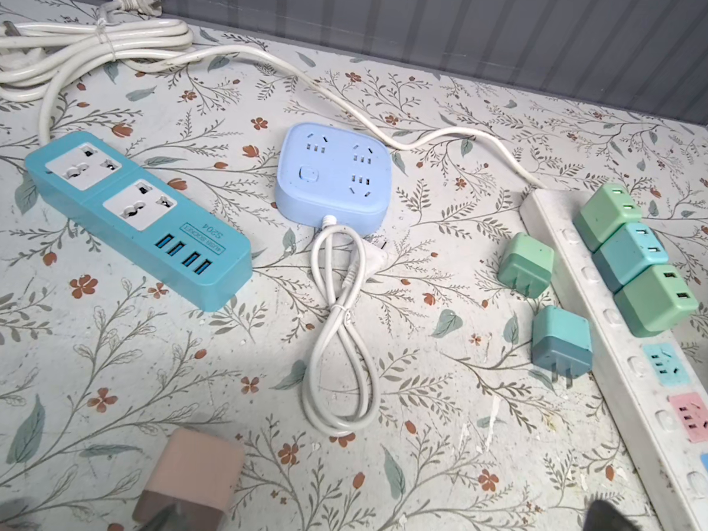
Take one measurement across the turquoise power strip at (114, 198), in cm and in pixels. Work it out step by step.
Real size ≈ 16.5 cm
Endpoints: (40, 148), (242, 285)
Apparent size = √((242 - 40)² + (285 - 148)²) = 244 px
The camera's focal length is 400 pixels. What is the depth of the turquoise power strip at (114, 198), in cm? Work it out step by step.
Distance = focal length × real size / apparent size = 400 × 16.5 / 244 = 27.0 cm
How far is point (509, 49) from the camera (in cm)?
56.6
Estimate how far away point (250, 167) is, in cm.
36.2
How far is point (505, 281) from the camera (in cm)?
36.4
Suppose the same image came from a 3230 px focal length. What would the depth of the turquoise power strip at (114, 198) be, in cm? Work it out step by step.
Distance = focal length × real size / apparent size = 3230 × 16.5 / 244 = 218.4 cm
